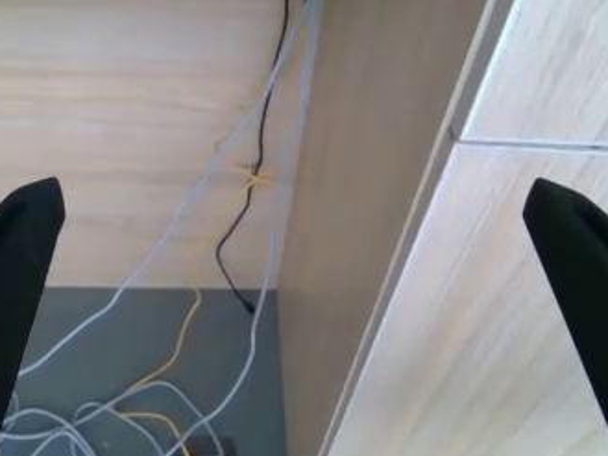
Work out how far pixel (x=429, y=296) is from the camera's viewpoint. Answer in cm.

around 49.3 centimetres

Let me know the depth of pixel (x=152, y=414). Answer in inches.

around 40.0 inches

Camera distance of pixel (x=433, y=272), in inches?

around 18.5 inches

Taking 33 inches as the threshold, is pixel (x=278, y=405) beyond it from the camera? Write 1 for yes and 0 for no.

1

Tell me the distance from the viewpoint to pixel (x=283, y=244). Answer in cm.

around 114.7 centimetres

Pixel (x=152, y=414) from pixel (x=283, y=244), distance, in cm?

around 37.4 centimetres

